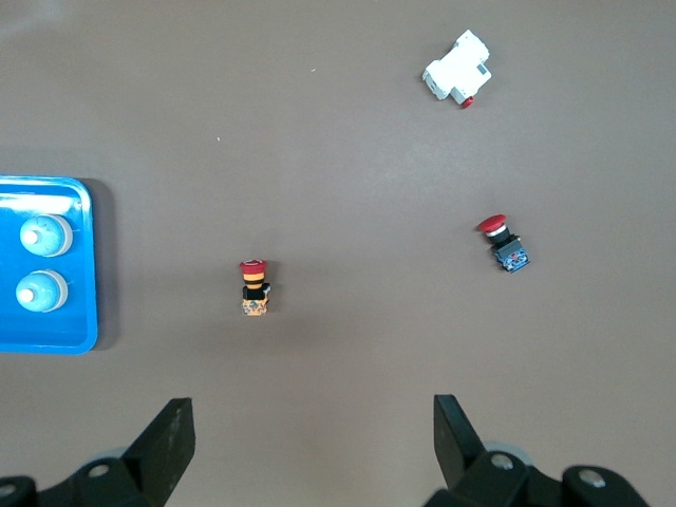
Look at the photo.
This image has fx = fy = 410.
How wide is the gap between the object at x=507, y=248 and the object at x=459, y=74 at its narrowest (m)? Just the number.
0.154

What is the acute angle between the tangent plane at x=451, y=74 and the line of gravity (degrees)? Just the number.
89

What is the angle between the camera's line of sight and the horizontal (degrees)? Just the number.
83

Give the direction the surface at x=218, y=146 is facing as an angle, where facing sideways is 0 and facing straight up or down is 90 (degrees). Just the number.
90

